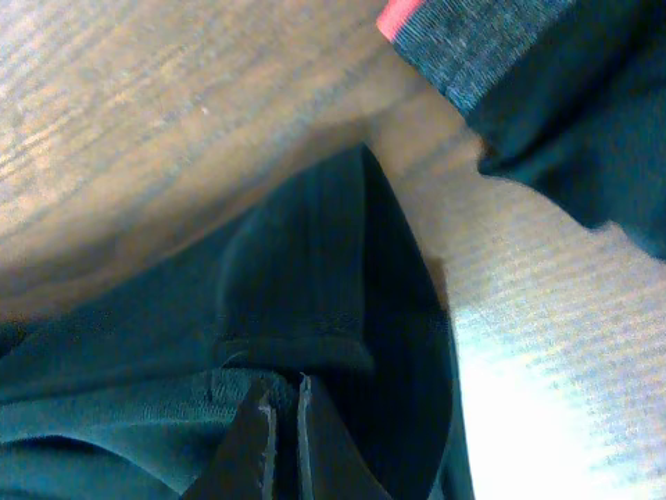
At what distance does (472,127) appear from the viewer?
15.5 centimetres

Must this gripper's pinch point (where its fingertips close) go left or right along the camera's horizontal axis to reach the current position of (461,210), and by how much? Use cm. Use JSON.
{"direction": "right", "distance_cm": 5.8}

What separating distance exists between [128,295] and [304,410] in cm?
17.0

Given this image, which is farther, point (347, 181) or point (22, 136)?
point (22, 136)

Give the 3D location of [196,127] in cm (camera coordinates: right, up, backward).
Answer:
(-6.1, 5.4, -19.3)

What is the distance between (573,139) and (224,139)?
13.0 centimetres

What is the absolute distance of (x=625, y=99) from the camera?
0.447 ft

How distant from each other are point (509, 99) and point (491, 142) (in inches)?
0.56

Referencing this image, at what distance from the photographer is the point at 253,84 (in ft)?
0.606

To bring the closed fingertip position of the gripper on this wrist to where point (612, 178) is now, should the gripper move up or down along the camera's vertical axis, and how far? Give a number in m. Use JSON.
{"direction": "up", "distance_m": 0.055}

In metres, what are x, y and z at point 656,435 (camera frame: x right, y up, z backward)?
(0.117, -0.067, -0.175)

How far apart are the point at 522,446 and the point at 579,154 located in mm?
115

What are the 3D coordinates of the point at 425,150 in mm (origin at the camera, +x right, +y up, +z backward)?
(34, 38, -175)

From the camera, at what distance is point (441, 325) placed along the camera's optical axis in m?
0.185

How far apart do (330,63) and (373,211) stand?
0.199 ft

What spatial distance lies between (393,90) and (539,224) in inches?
2.86

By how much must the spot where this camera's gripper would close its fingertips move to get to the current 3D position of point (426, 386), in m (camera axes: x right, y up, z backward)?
(0.046, -0.020, -0.089)

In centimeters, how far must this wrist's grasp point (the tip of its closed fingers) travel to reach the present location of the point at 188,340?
13.2

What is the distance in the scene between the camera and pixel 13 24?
205mm

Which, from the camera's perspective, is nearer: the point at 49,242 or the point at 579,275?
the point at 579,275

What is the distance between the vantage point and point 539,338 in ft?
0.583

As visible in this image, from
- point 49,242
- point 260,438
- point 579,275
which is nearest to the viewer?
point 260,438

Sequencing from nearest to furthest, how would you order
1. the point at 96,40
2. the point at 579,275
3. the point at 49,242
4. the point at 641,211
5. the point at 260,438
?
the point at 260,438
the point at 641,211
the point at 579,275
the point at 96,40
the point at 49,242

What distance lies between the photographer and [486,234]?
0.575 ft

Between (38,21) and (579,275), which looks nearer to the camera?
(579,275)

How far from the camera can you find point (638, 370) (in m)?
0.172

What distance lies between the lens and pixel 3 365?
24.3cm
